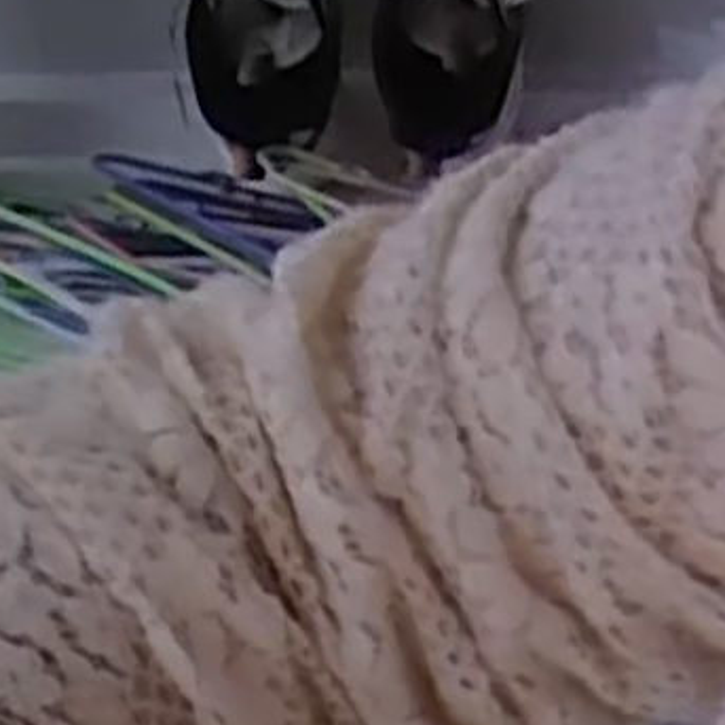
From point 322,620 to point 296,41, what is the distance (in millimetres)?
949

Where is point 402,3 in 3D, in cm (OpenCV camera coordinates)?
(2.8, -24.6, 116.5)

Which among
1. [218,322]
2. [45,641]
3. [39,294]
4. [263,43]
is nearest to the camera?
[45,641]

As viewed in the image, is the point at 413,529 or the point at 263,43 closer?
the point at 413,529

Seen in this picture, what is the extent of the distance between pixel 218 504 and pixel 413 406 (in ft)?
0.118

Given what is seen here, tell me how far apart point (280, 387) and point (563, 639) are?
2.54 inches

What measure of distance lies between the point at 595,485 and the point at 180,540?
0.217 feet

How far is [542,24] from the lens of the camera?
122.4 cm

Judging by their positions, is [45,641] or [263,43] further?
[263,43]

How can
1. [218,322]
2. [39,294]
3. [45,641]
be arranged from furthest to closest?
1. [39,294]
2. [218,322]
3. [45,641]

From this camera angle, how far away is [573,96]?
129.2 cm

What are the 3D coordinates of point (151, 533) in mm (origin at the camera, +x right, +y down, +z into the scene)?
(-33, 27, 260)

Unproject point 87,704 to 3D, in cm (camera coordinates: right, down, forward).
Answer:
(-4.3, 5.3, 25.3)

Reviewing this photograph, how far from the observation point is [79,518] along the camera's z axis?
0.260 meters

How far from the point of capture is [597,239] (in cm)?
26.4

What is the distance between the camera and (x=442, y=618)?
274 mm

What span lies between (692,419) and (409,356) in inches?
1.89

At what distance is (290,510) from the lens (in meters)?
0.275

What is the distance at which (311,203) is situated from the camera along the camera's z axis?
1053 millimetres

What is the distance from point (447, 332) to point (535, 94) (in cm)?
100.7

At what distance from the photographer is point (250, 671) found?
0.268 meters

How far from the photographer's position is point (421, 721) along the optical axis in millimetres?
289

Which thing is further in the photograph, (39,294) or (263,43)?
(263,43)
